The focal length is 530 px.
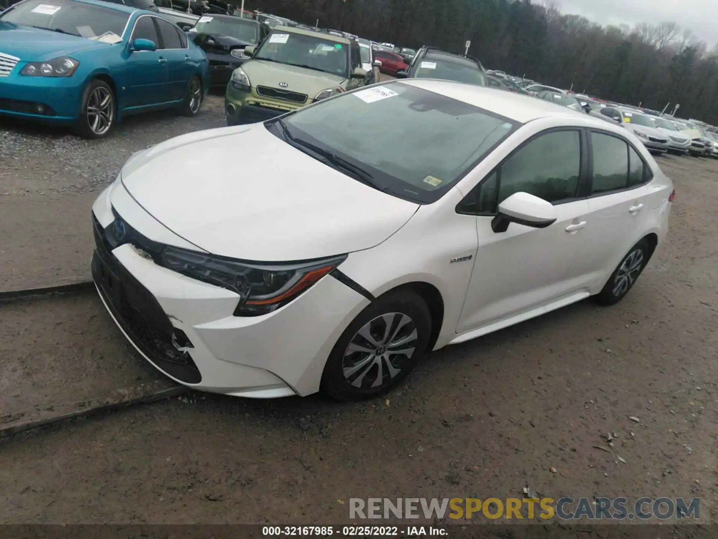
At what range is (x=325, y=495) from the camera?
7.82 feet

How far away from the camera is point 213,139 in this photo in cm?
345

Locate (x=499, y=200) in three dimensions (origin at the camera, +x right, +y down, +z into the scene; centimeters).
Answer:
(79, -39, 303)

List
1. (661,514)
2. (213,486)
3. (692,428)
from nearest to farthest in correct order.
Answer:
(213,486), (661,514), (692,428)

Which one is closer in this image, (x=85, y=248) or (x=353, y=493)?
(x=353, y=493)

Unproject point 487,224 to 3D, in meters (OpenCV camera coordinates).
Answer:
(0.71, -0.25, 2.97)

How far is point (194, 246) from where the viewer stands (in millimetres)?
2348

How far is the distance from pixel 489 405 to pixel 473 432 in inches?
12.2

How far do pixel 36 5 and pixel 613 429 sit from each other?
7.84 metres

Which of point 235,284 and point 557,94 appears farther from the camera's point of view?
point 557,94

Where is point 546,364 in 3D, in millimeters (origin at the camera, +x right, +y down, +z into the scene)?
(1329, 676, 3795)

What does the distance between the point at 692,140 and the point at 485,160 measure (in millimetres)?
25422

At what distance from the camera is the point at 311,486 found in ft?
7.89

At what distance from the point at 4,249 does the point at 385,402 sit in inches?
111

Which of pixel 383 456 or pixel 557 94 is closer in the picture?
pixel 383 456

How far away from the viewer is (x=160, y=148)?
3.31 m

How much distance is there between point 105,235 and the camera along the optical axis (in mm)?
2682

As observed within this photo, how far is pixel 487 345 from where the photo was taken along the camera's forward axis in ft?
12.6

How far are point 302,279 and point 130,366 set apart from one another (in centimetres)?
115

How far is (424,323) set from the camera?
9.48 ft

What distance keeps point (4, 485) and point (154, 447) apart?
0.57 m

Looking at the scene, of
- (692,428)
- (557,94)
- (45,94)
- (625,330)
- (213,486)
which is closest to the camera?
(213,486)

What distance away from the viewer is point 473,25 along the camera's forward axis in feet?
256
